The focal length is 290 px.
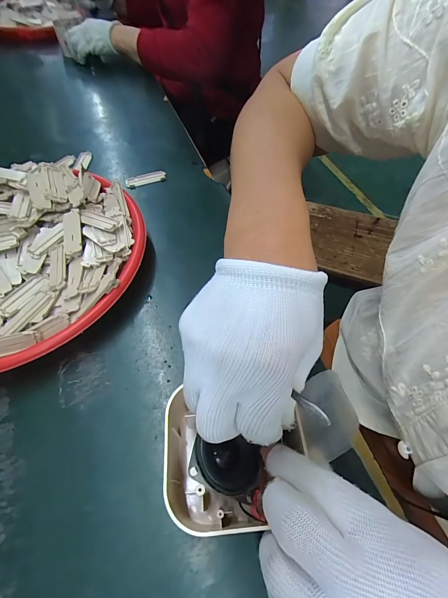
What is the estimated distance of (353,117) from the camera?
238 millimetres

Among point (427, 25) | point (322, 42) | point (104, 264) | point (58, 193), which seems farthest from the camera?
point (58, 193)

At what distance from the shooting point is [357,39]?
0.704ft

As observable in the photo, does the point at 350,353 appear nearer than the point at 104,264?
No

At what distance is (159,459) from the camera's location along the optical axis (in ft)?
0.763

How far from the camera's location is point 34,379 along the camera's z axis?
0.266 meters

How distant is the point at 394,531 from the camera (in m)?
0.133

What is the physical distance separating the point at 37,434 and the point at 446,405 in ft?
0.977

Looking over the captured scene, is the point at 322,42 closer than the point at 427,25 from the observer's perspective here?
No

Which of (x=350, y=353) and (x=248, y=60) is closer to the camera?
(x=350, y=353)

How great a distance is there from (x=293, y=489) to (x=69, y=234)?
1.032ft

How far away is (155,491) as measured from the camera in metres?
0.222

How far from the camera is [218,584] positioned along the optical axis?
0.188m

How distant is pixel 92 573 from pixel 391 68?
394 mm

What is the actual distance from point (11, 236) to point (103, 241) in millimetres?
100

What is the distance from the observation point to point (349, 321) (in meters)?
0.390

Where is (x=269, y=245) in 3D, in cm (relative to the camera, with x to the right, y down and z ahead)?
(2.7, -3.2, 17.5)

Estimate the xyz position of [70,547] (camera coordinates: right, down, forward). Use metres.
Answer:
(-0.105, 0.171, 0.201)

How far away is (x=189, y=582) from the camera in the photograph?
0.621 ft

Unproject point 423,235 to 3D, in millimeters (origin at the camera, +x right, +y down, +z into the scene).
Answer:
(130, -41, 190)

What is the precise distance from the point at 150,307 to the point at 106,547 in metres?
0.196

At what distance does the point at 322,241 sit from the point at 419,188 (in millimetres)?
517

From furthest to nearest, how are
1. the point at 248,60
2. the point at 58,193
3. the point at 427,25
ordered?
the point at 248,60, the point at 58,193, the point at 427,25
